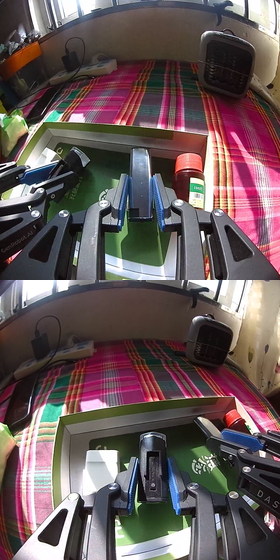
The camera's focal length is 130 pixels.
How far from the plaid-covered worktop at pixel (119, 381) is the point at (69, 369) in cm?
13.0cm
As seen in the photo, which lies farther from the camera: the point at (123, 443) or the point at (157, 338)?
The point at (157, 338)
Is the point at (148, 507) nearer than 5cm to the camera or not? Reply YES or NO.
NO
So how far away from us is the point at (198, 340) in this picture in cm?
24.9cm
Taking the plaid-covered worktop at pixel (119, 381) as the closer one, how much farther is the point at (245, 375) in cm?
12.1cm
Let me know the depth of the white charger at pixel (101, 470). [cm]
10.6cm
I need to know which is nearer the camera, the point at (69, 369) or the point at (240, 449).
The point at (240, 449)
